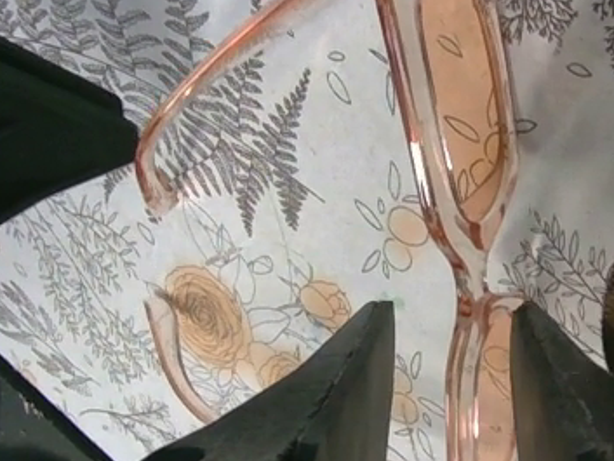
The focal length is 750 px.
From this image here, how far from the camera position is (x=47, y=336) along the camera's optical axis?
1.139ft

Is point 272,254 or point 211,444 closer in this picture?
point 211,444

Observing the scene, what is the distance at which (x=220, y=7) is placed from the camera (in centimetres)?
21.7

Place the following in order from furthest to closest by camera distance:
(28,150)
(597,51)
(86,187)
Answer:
(86,187) → (28,150) → (597,51)

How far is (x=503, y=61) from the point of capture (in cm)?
16.7

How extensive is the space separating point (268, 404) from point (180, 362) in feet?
0.669

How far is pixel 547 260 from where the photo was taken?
17.9 centimetres

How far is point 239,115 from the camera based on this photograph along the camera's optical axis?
22.8cm

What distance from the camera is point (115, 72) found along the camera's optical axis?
25.6cm

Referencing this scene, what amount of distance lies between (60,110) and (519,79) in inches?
4.43

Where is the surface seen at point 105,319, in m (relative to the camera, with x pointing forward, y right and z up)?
(0.314, -0.076, -0.035)

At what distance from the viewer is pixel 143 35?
242 millimetres

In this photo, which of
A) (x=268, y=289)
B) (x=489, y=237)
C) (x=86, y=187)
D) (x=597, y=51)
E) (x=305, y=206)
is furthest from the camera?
(x=86, y=187)

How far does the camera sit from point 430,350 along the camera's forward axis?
21.4 cm

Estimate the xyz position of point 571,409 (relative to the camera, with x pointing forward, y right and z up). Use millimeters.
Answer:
(85, 31, -21)

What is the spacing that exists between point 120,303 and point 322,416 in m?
0.226

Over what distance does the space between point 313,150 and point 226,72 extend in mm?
35

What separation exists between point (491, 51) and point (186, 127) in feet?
0.358

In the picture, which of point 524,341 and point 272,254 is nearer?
point 524,341

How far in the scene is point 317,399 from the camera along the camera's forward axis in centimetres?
9.5

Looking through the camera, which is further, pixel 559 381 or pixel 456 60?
pixel 456 60

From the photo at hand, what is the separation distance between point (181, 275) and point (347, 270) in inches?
2.91

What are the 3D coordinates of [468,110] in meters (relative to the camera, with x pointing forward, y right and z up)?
(0.175, 0.039, 0.029)
